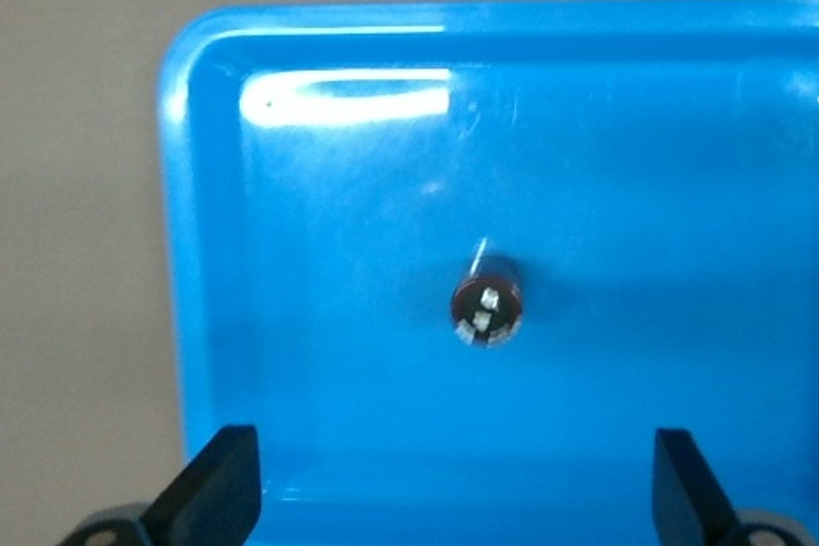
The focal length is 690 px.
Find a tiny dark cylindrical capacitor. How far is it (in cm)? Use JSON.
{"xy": [486, 307], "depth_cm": 28.1}
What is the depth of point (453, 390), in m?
0.336
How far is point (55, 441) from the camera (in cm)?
34.8
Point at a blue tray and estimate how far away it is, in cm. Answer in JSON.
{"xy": [701, 177], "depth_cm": 31.6}
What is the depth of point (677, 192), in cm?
31.7
